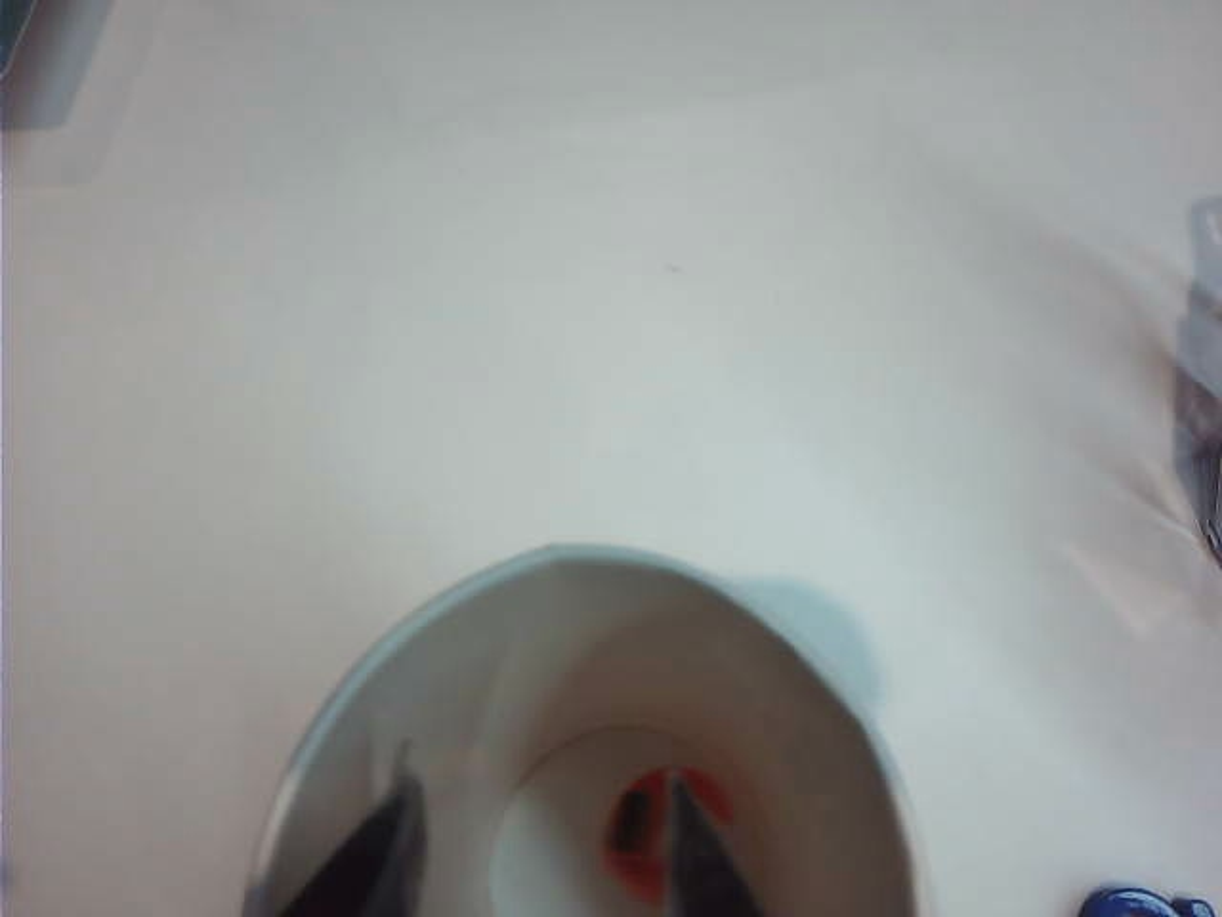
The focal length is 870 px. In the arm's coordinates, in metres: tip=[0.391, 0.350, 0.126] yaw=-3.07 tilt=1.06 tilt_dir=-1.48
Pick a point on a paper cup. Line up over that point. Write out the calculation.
Paper cup: at (569, 673)
Going straight down, the gripper lands at: (587, 857)
Gap right in the image ≈ -0.001 m
Gap up in the image ≈ 0.023 m
Image right, in the arm's axes = (cos(yaw), sin(yaw)) = (cos(-3.07), sin(-3.07)) = (-0.997, -0.072)
Image up, in the arm's axes = (-sin(yaw), cos(yaw)) = (0.072, -0.997)
Move = gap right · image right + gap up · image up = -0.001 · (-0.997, -0.072) + 0.023 · (0.072, -0.997) = (0.003, -0.023) m
Goal = tip + move = (0.391, 0.350) + (0.003, -0.023) = (0.394, 0.327) m
Length of the move = √(0.003² + (-0.023)²) = 0.023 m
Lined up already (within 0.02 m)? 0.023 ≥ 0.02, so no
